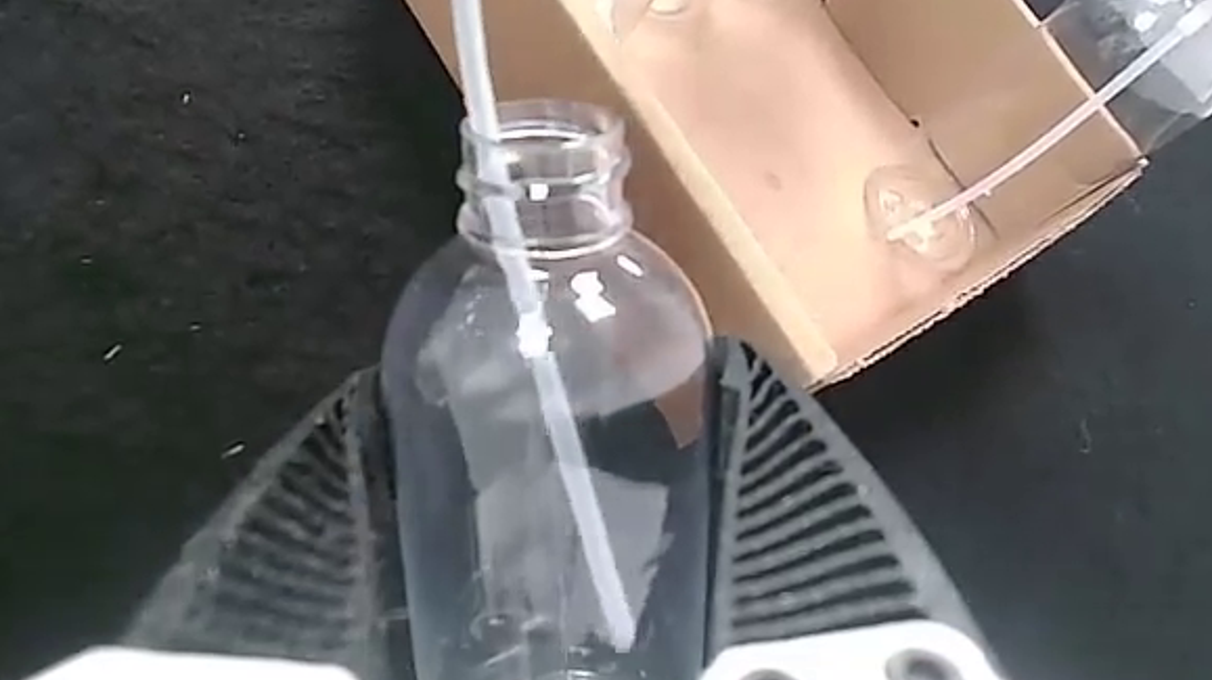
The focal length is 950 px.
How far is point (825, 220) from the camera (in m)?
0.264
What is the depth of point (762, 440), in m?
0.114
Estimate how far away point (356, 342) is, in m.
0.191
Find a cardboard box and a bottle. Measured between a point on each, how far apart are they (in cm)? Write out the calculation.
Cardboard box: at (762, 103), depth ≈ 27.5 cm
Bottle: at (520, 653), depth ≈ 13.0 cm
Offset in the image plane ≈ 11.0 cm
Depth offset = 27.5 - 13.0 = 14.5 cm
Straight-line distance = sqrt(offset in the image plane^2 + depth offset^2) = sqrt(11.0^2 + 14.5^2) = 18.2 cm
